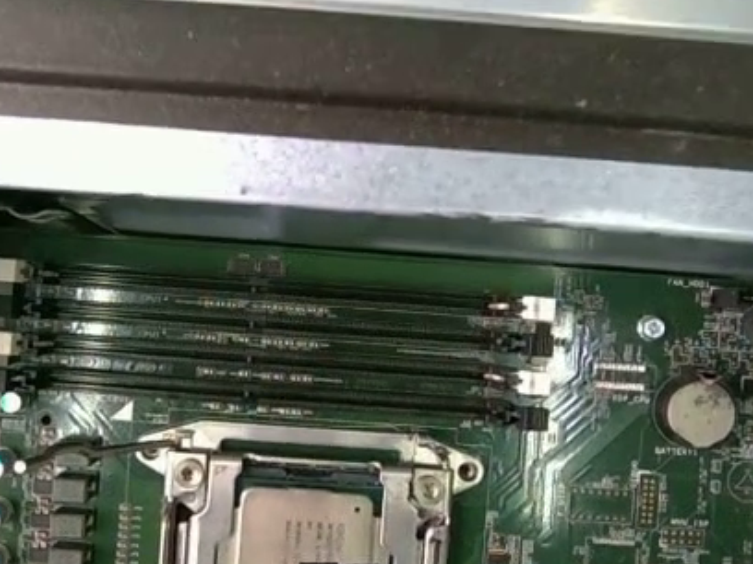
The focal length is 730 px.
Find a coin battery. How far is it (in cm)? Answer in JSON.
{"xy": [693, 413], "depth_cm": 21.1}
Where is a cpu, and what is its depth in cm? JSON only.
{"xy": [301, 535], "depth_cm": 20.8}
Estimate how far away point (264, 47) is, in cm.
6.8
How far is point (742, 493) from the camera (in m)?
0.217
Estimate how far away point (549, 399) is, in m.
0.217
